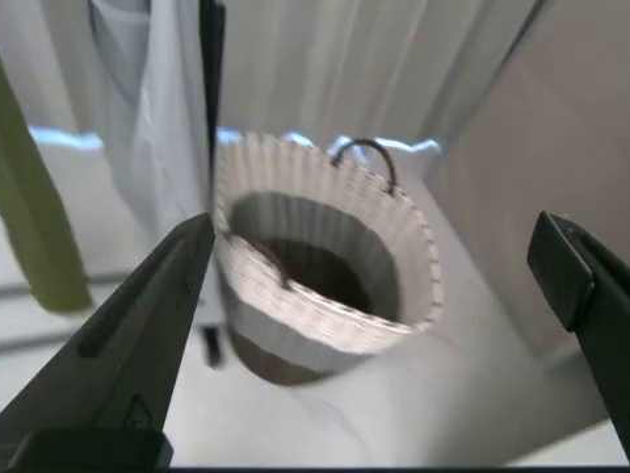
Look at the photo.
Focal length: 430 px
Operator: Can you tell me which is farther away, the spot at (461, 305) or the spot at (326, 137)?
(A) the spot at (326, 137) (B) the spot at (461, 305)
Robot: (A) the spot at (326, 137)
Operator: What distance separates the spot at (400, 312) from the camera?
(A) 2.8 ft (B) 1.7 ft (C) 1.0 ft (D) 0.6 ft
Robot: (A) 2.8 ft
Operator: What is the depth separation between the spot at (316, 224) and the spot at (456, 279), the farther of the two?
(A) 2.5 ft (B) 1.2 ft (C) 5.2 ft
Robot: (B) 1.2 ft
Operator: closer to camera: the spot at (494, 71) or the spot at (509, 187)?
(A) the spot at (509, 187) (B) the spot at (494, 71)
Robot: (A) the spot at (509, 187)
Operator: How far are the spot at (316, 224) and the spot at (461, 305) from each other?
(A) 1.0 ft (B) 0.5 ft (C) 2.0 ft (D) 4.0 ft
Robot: (C) 2.0 ft
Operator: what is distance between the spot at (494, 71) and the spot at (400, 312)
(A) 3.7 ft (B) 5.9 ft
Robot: (A) 3.7 ft
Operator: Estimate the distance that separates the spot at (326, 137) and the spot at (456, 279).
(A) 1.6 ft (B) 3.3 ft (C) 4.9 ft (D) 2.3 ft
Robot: (D) 2.3 ft
